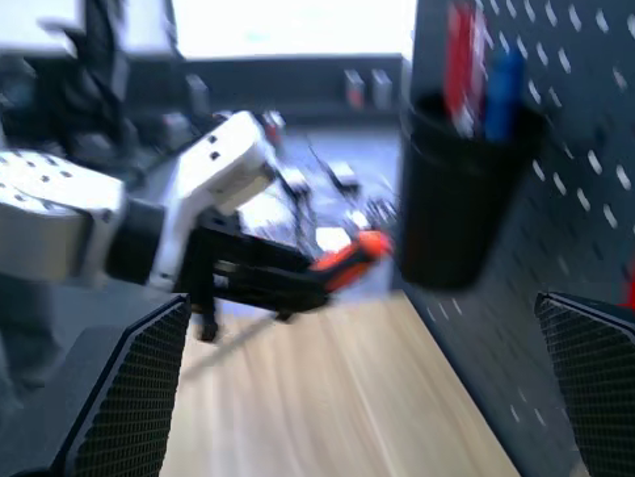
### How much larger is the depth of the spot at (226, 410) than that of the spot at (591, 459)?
37.5 cm.

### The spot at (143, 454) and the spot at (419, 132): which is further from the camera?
The spot at (419, 132).

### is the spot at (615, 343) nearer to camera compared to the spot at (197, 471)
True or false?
True.

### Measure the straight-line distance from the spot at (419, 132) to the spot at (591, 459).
22.6 cm.

